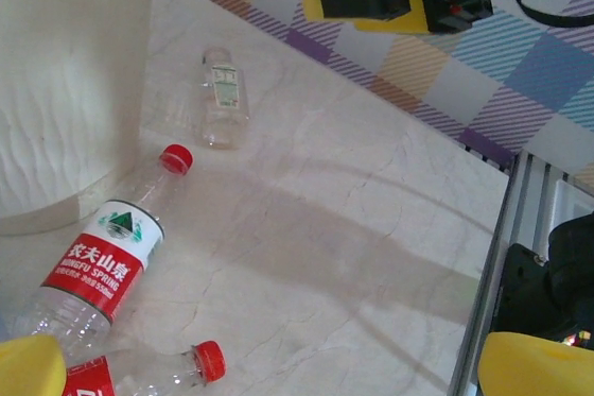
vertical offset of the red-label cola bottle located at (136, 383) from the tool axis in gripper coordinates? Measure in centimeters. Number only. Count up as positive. -18.8
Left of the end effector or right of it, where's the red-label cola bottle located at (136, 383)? left
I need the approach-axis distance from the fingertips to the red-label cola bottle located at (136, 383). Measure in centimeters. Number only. 15.0
